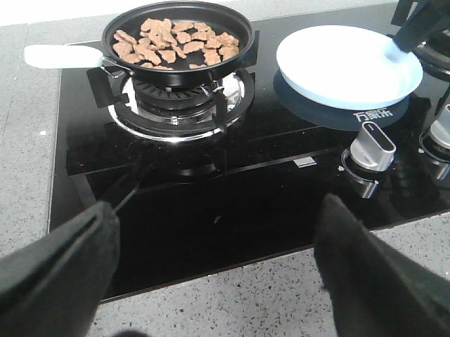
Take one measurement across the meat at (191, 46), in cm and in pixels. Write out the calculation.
True size ~ 2.5 cm
Endpoints: (183, 49), (203, 43)
Size in pixels = sqrt((203 - 183)**2 + (49 - 43)**2) = 21 px
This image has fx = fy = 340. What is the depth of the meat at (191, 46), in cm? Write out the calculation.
Distance from the camera = focal length * true size / size in pixels = 340 * 2.5 / 21 = 40.5 cm
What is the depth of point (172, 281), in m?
0.275
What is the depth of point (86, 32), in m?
0.568
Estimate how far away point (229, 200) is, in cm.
32.9
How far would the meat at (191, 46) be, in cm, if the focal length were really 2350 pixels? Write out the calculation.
Distance from the camera = focal length * true size / size in pixels = 2350 * 2.5 / 21 = 279.8 cm
